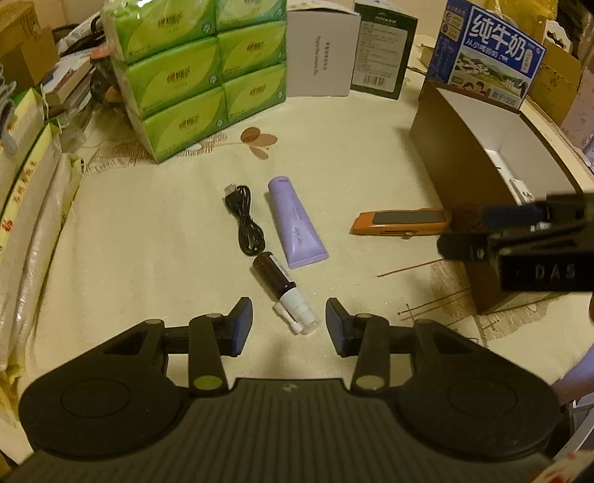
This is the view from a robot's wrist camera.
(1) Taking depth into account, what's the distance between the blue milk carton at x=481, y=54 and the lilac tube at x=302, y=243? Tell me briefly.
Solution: roughly 50.0 cm
